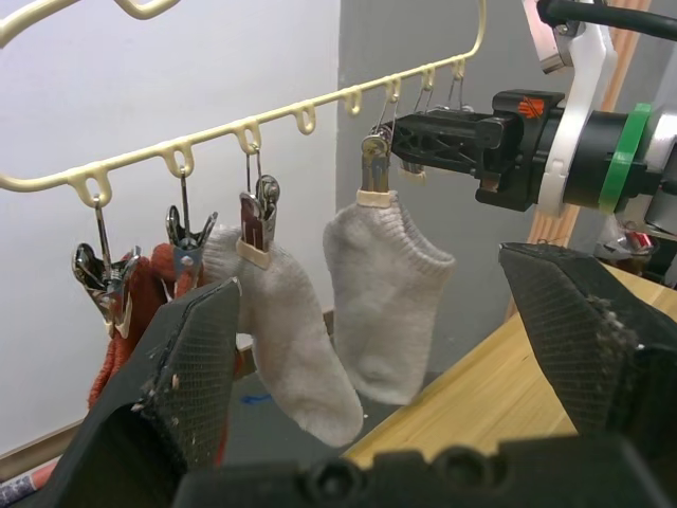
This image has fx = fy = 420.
The surface at (464, 159) lies at roughly 214 millimetres from the camera.
The surface at (198, 319) has a depth from the camera of 81 millimetres.
Looking at the surface at (203, 320) and the surface at (582, 83), the camera sits closer to the surface at (203, 320).
